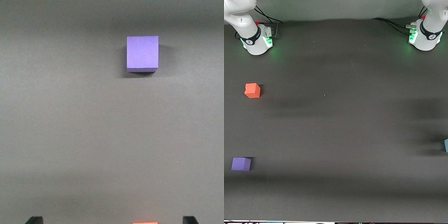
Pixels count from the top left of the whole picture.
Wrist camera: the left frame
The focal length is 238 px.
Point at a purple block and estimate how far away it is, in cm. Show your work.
Pixel: (142, 53)
Opposite edges: (142, 36), (142, 72)
Span in pixels = 72 - 36 = 36 px
Real span: about 6.8 cm
Depth = focal length * real span / span in pixels = 238 * 6.8 / 36 = 45.0 cm
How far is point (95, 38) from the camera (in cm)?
51.2
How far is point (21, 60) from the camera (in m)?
0.53
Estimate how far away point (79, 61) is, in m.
0.52
